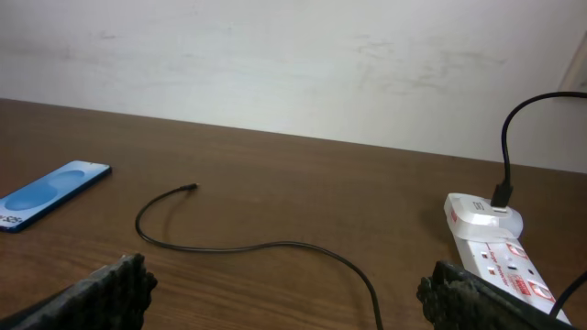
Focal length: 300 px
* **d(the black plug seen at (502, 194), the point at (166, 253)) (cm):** 38.1
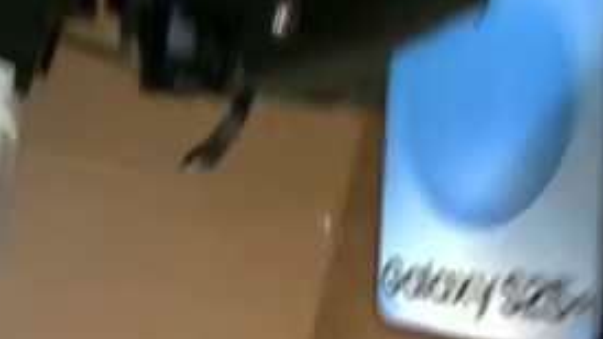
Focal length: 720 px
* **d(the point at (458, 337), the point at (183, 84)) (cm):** 12.4
